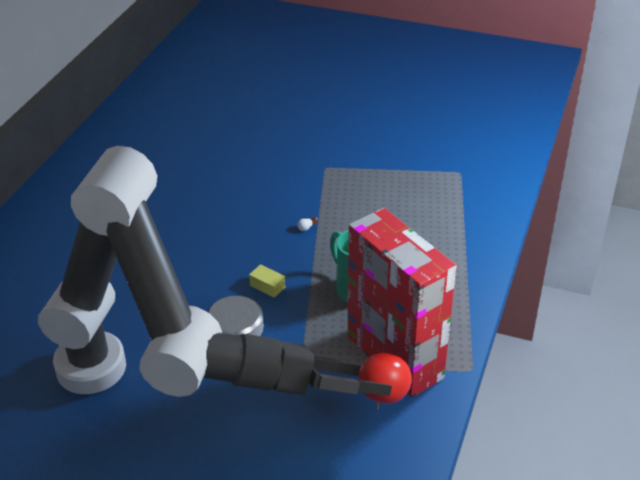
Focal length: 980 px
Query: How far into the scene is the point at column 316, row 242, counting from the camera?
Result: Depth: 1.65 m.
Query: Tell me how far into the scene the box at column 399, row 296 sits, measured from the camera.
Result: Estimated at 1.31 m.
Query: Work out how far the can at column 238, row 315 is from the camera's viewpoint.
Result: Looks like 1.47 m.
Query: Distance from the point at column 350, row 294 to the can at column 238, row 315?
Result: About 0.18 m apart.
